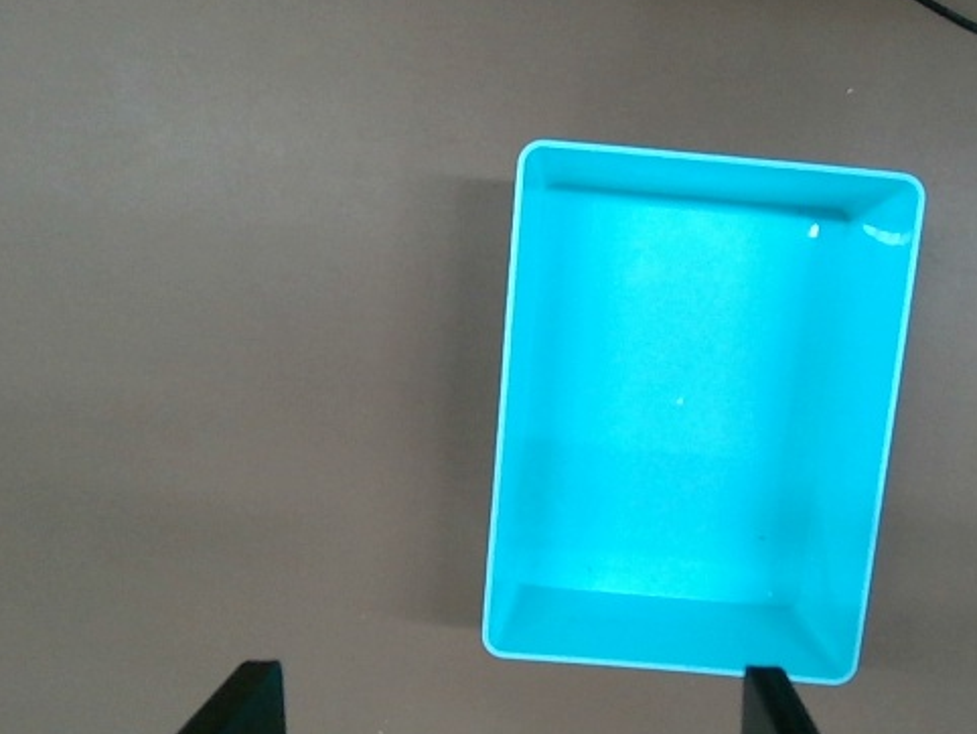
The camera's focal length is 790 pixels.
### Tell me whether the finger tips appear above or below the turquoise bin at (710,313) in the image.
In the image, the finger tips are below the turquoise bin at (710,313).

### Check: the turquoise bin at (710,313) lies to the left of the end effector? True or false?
False.

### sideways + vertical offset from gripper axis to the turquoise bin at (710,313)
It's 0.114 m right and 0.074 m up.

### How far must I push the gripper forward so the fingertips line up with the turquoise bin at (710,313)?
0.414 m from the fingertips.

